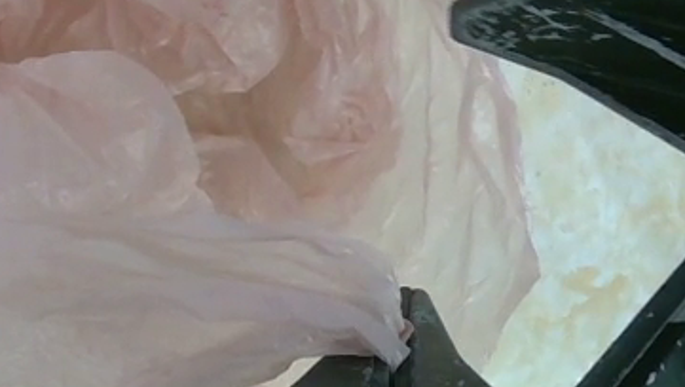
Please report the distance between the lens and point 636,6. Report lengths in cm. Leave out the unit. 16.0
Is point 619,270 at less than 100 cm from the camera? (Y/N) Y
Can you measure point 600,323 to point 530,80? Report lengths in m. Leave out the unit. 0.138
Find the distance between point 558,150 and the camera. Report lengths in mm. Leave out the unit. 433
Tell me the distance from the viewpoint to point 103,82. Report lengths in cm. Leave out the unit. 22.0
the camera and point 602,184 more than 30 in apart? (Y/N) N
